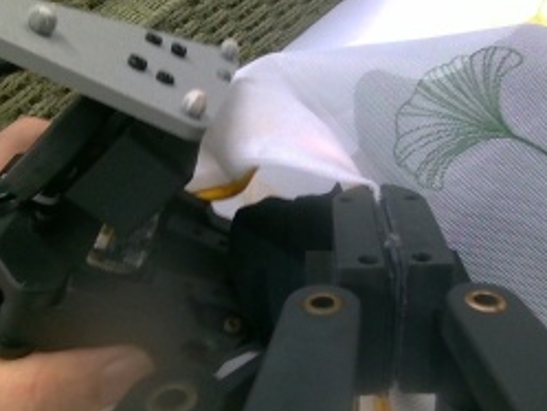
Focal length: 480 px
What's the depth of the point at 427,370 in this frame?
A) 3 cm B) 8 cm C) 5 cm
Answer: B
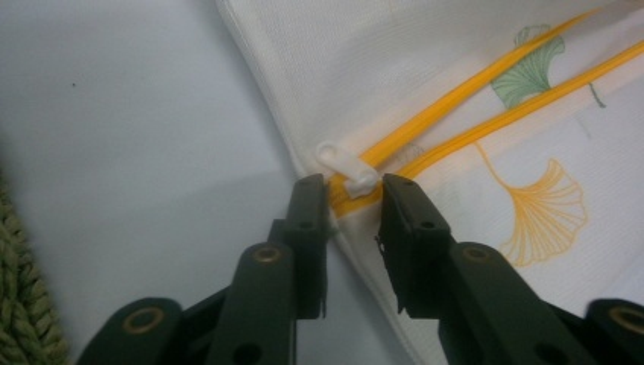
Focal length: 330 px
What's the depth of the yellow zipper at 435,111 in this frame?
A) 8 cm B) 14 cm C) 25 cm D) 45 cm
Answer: B
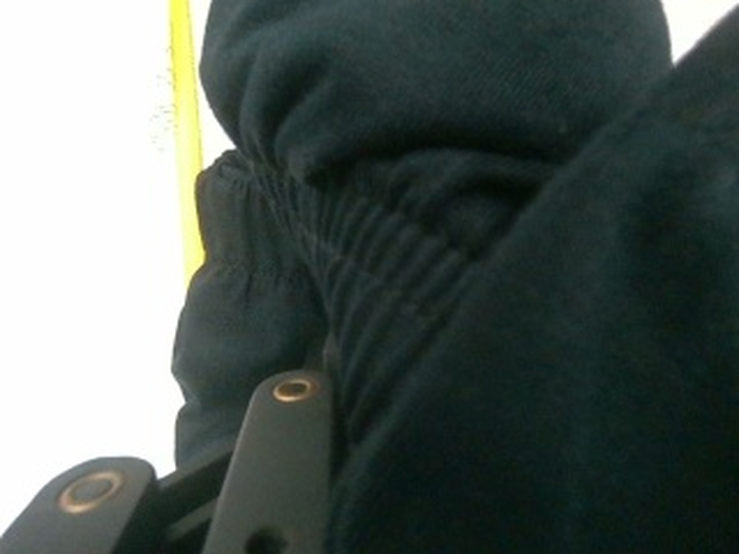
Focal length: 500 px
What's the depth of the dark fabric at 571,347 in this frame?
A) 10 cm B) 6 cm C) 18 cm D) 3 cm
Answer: B
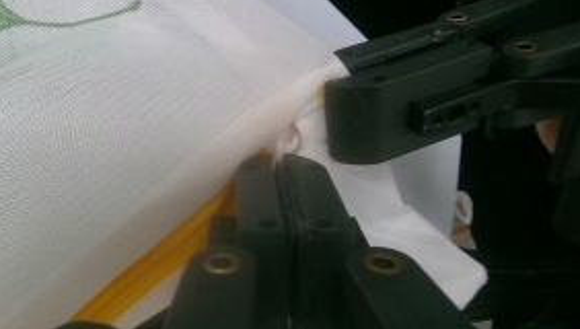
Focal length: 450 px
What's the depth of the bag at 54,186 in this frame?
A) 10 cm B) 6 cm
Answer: A
